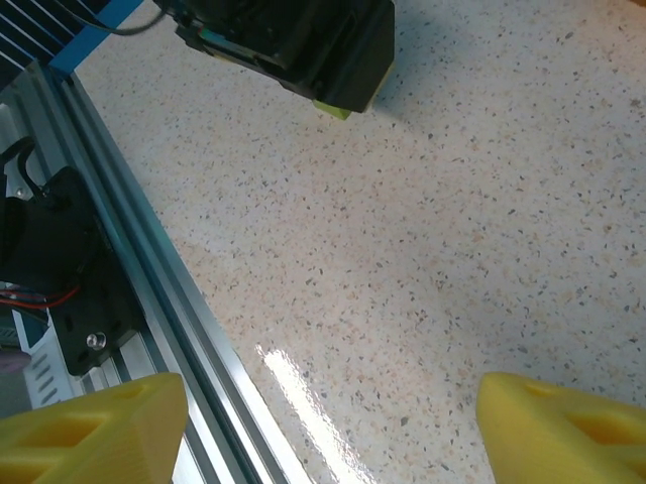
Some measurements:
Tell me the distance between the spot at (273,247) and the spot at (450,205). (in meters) 0.121 m.
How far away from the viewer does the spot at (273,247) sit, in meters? 0.276 m.
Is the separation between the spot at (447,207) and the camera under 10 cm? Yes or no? No.
